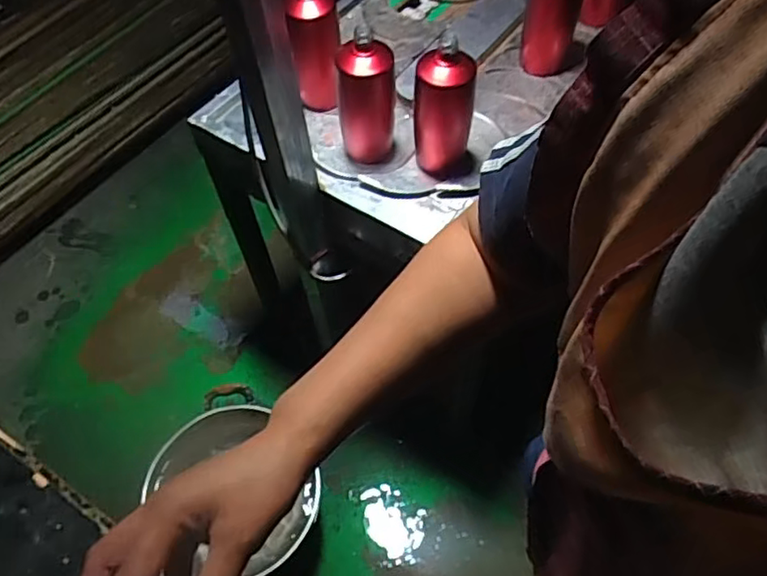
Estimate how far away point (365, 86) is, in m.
0.860
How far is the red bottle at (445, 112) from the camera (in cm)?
87.0
